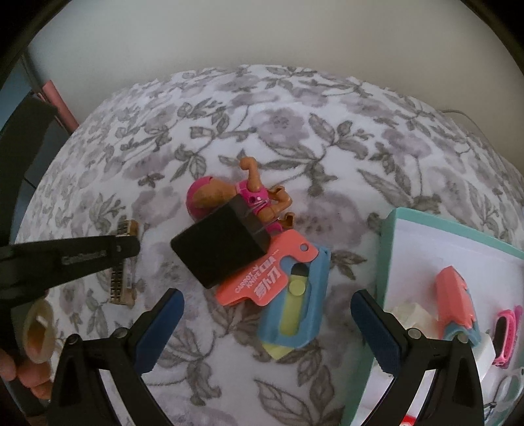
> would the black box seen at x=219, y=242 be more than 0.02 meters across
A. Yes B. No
A
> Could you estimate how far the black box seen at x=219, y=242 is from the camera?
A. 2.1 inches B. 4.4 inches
B
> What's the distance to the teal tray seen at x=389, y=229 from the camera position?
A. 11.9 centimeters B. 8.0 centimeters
A
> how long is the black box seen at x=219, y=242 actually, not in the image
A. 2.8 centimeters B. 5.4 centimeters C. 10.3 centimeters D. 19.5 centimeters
B
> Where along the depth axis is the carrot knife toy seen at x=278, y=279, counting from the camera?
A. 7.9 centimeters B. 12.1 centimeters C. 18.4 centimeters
B
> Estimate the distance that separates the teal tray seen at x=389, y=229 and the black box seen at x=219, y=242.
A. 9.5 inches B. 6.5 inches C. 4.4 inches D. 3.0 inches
C
